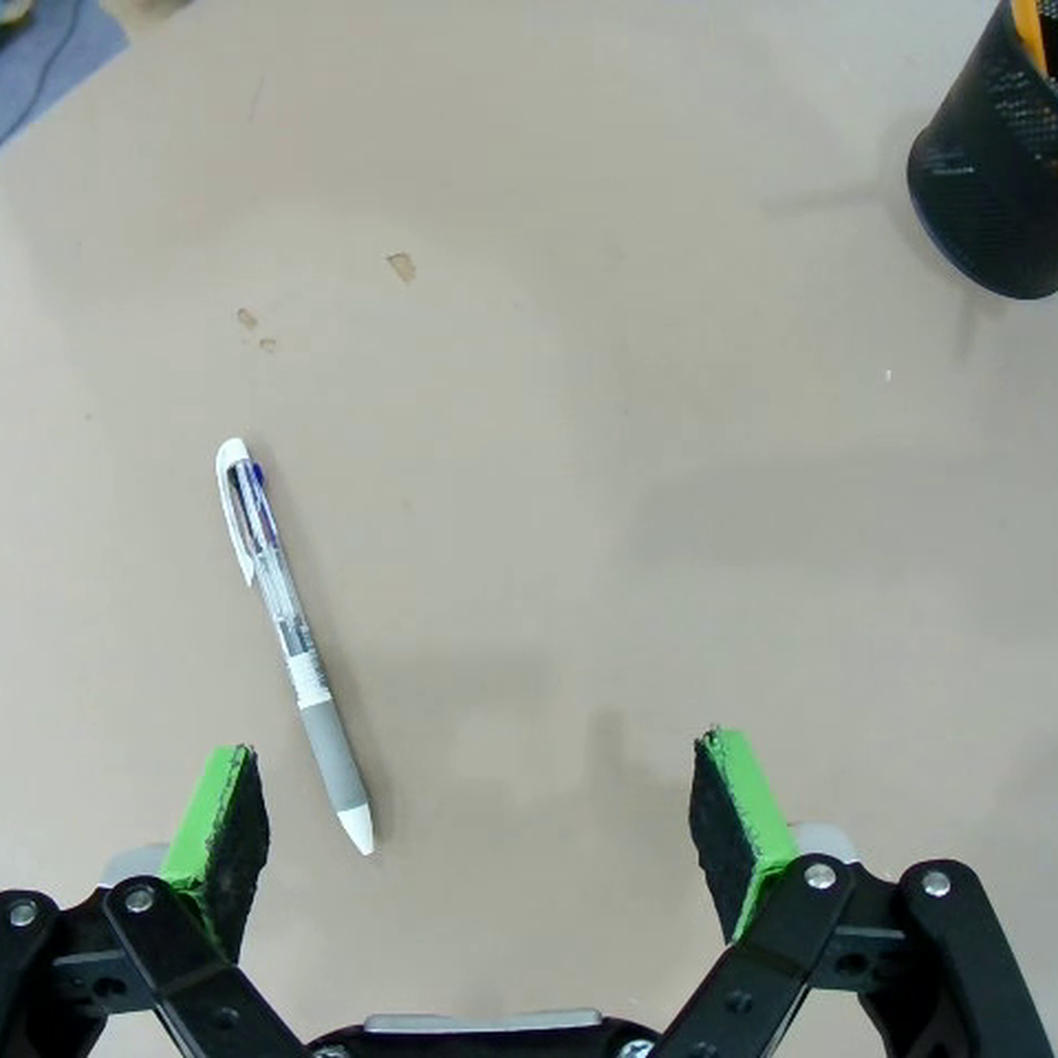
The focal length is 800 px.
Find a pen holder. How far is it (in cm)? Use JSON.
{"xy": [1030, 153], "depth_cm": 16.4}
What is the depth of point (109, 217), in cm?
28.3
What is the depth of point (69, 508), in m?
0.271
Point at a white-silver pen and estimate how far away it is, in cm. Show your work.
Pixel: (294, 642)
Edge pixels: (225, 442), (359, 851)
Apparent span = √((359 − 225)² + (851 − 442)²) = 430 px
Real span ≈ 14.0 cm
Distance from the camera = focal length × real span ÷ apparent span = 800 × 14.0 ÷ 430 = 26.0 cm
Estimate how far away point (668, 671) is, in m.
0.236
